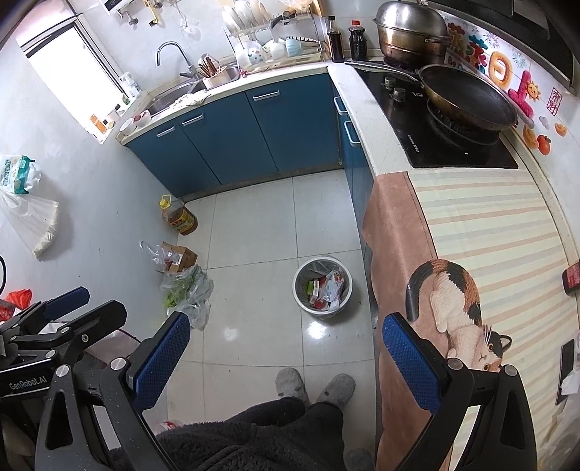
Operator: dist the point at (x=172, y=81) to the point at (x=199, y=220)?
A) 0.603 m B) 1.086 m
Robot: B)
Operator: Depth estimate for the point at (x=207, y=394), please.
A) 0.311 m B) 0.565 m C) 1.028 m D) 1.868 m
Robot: C)
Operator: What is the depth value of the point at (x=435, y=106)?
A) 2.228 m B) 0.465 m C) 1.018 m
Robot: B)
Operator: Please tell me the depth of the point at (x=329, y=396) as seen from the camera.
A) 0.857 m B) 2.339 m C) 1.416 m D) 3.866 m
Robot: A)
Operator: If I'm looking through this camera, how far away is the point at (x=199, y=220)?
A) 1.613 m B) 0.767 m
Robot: A)
